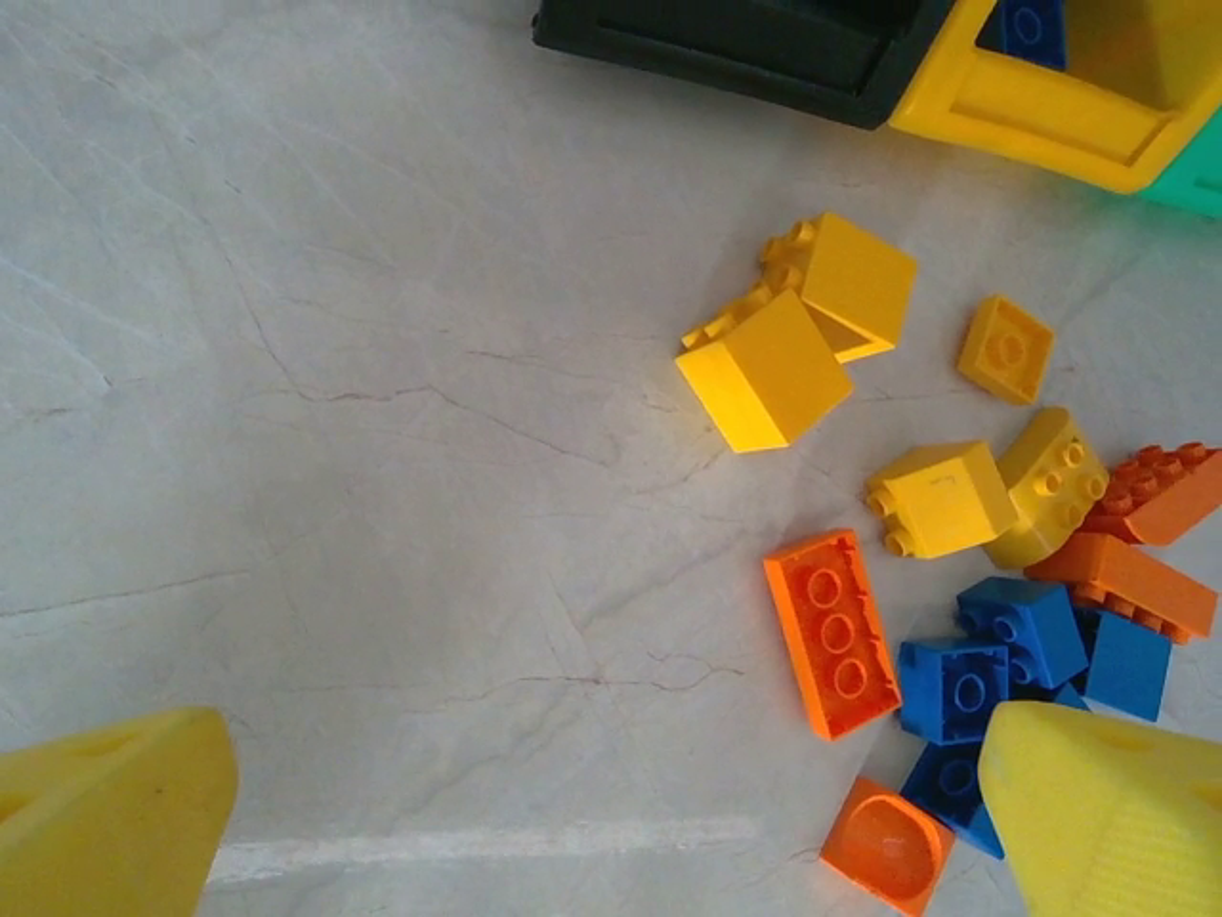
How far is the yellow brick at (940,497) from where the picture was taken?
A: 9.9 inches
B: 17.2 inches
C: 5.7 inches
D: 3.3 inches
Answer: A
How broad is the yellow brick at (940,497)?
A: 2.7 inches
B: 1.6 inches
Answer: B
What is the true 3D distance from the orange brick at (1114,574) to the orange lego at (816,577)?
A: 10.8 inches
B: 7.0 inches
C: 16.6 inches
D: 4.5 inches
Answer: D
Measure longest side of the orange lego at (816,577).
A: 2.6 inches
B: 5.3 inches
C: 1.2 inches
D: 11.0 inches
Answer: A
